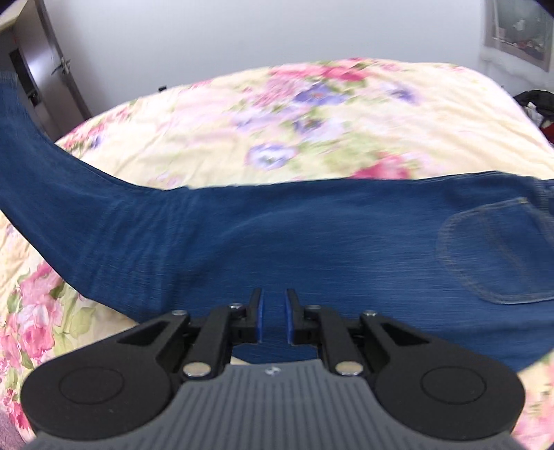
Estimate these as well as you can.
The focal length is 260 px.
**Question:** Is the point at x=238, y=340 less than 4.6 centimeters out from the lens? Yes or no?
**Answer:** No.

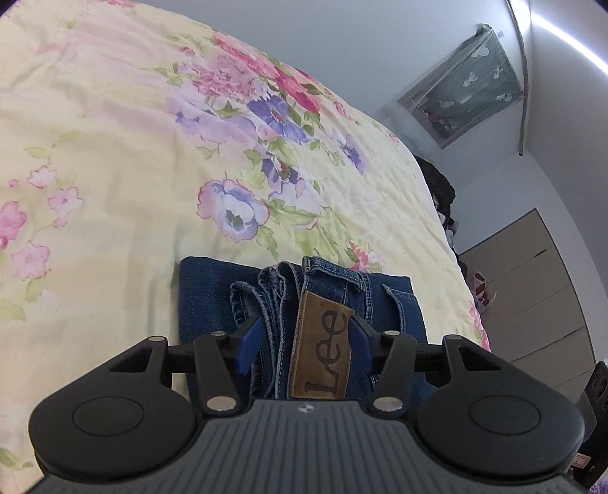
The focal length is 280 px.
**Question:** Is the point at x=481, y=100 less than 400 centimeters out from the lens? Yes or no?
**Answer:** Yes.

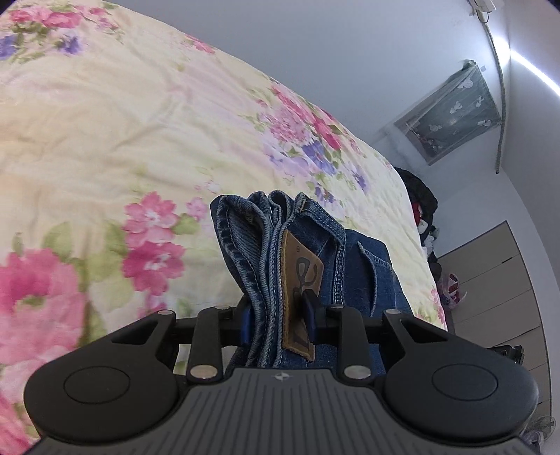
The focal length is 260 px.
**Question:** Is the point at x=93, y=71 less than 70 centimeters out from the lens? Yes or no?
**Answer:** Yes.

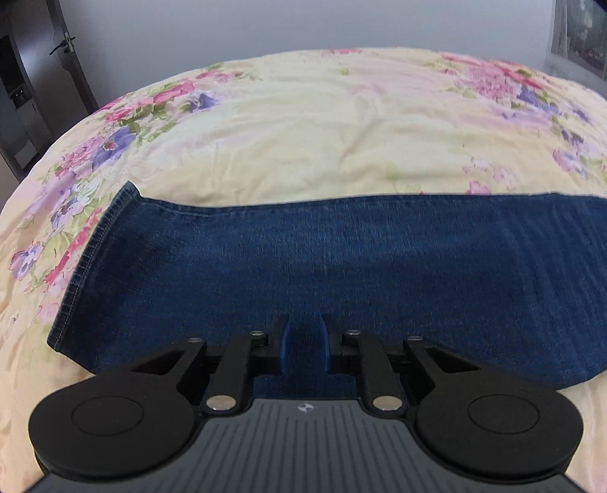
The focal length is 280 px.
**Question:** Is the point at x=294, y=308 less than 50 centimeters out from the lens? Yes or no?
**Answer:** Yes.

